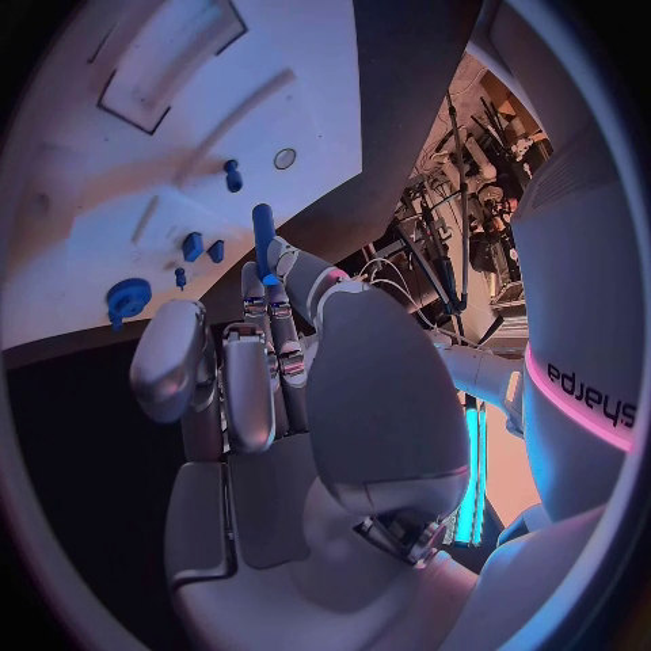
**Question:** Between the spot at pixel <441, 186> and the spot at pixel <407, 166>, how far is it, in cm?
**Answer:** 320.6

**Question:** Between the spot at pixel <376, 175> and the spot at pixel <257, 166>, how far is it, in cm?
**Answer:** 20.4

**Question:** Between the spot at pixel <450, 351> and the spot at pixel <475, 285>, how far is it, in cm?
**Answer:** 322.0

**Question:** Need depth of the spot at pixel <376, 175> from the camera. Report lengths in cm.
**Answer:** 25.2

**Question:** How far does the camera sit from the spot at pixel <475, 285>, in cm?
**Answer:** 250.2

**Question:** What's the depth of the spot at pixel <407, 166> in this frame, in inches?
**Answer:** 10.0

